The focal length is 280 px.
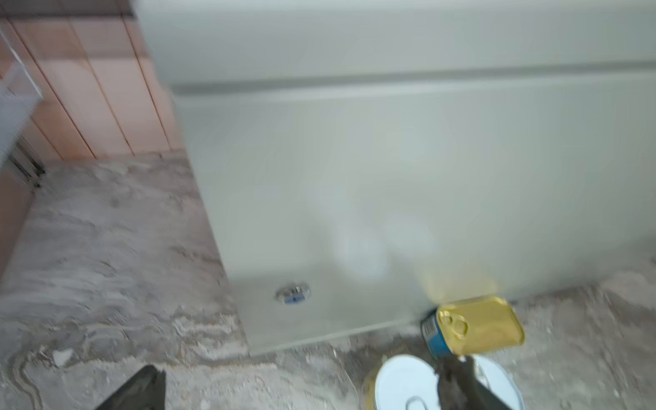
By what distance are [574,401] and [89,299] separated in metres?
0.62

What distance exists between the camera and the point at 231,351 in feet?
1.07

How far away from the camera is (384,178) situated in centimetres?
13.0

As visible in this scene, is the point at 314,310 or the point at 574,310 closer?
the point at 314,310

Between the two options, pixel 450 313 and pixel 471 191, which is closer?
pixel 471 191

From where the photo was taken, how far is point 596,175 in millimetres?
184

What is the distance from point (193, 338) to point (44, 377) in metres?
0.16

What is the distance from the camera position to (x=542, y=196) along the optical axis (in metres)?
0.19

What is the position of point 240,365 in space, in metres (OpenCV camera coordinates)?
(-0.106, 0.179, 0.320)

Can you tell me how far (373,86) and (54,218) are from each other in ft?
1.73

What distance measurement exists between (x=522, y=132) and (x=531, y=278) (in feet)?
0.95

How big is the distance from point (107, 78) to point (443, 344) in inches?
22.76

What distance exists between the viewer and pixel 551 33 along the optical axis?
0.10m

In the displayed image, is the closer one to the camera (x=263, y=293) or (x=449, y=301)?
(x=263, y=293)

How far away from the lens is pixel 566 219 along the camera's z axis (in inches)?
9.00

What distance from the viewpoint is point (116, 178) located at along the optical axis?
0.45m

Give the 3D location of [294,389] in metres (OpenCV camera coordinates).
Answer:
(-0.040, 0.201, 0.315)

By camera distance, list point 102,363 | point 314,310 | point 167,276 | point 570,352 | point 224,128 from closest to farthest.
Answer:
point 224,128, point 314,310, point 102,363, point 167,276, point 570,352

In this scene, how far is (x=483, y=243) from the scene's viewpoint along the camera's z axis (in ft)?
0.74

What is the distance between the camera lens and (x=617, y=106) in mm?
136

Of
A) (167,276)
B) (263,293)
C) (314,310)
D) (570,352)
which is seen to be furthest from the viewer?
(570,352)

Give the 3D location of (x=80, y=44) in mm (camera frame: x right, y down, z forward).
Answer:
(-345, -209, 363)

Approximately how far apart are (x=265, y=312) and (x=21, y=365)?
31.9 centimetres
